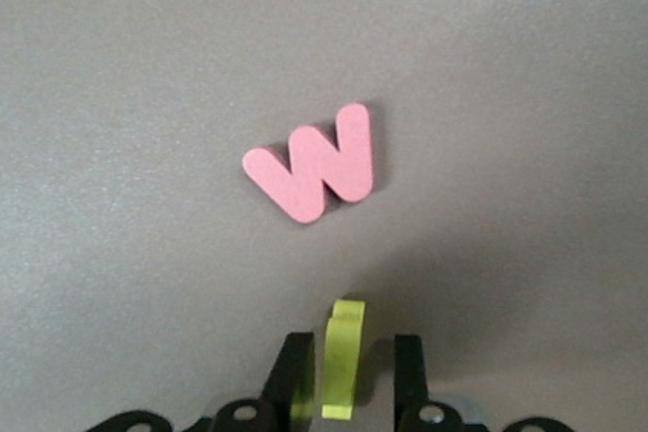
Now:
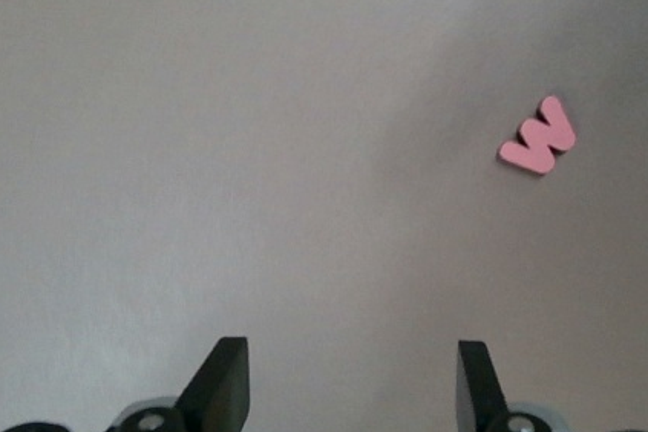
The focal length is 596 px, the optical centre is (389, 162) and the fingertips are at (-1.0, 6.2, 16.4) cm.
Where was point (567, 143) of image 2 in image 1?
[357, 190]
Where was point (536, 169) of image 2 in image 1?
[291, 212]
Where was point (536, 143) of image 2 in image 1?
[306, 170]
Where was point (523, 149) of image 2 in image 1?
[282, 171]
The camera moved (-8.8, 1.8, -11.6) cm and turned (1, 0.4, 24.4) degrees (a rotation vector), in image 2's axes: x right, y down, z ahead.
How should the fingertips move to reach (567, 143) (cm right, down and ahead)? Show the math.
In image 1: (357, 190)
Lens distortion: small
Corrected for the turn = (357, 190) rotated by (-1, -0.4, -24.4) degrees = (370, 212)
Parallax in x = 370 - 567 = -197 px
Pixels from centre = 370 - 389 = -19 px
Depth = (focal length · move right - pixels from centre · move ahead) / parallax = (596 · (-8.8) - (-19) · (-11.6)) / (-197) = (-5244.8 - 220.4) / (-197) = -5465.2 / (-197) = 27.7 cm
Right of the camera = (x - centre x) · depth / focal length = (567 - 389) · 27.7 / 596 = 8.3 cm
Down from the camera = (y - centre y) · depth / focal length = (143 - 162) · 27.7 / 596 = -0.9 cm
From the fingertips = (right, down, depth) - fingertips = (8.3, -0.9, 27.7) - (-1.0, 6.2, 16.4) = (9.3, -7.1, 11.3) cm
Would the fingertips close on that exact spot? no
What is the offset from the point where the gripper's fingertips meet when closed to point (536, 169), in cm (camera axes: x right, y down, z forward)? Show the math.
In image 1: (291, 212)
Lens distortion: small
Corrected for the turn = (291, 212) rotated by (-1, -0.4, -24.4) degrees = (318, 259)
Parallax in x = 318 - 536 = -218 px
Pixels from centre = 318 - 389 = -71 px
Depth = (focal length · move right - pixels from centre · move ahead) / parallax = (596 · (-8.8) - (-71) · (-11.6)) / (-218) = (-5244.8 - 823.6) / (-218) = -6068.4 / (-218) = 27.8 cm
Right of the camera = (x - centre x) · depth / focal length = (536 - 389) · 27.8 / 596 = 6.9 cm
Down from the camera = (y - centre y) · depth / focal length = (169 - 162) · 27.8 / 596 = 0.3 cm
From the fingertips = (right, down, depth) - fingertips = (6.9, 0.3, 27.8) - (-1.0, 6.2, 16.4) = (7.9, -5.9, 11.4) cm
Would the fingertips close on that exact spot? no
